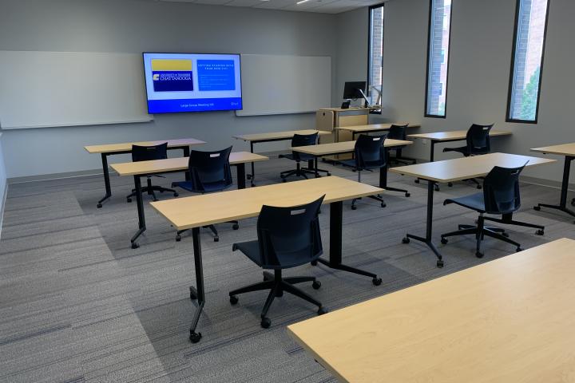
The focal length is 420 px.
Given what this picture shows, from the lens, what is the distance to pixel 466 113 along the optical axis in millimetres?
7148

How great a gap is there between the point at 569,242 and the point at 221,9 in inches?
306

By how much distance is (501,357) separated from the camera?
1.17 meters

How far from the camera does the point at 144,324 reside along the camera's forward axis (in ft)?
9.18

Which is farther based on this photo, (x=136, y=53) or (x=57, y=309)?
(x=136, y=53)

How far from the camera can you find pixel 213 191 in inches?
173

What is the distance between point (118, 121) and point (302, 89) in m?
3.95

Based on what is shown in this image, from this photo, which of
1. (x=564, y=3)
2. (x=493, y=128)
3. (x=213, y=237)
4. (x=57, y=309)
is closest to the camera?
(x=57, y=309)

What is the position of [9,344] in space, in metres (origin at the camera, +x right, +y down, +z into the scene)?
(-1.71, 0.94, 2.60)

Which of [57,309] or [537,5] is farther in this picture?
[537,5]

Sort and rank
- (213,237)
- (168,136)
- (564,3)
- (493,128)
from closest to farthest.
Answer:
(213,237) → (564,3) → (493,128) → (168,136)

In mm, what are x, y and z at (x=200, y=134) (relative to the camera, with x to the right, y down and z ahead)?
(-1741, -1148, 8500)

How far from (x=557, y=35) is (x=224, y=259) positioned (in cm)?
540

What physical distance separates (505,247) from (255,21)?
672 centimetres

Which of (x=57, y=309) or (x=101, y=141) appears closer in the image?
(x=57, y=309)

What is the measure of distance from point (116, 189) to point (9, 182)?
6.64 ft

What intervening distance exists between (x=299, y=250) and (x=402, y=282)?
1.12m

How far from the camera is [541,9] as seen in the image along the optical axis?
5926 millimetres

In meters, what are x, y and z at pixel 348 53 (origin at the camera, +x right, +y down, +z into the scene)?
(1.36, -3.07, 9.41)

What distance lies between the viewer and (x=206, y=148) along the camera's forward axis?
861 centimetres

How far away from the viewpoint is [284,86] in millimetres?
9180

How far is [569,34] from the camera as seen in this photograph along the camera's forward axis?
561cm

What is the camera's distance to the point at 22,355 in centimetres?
249
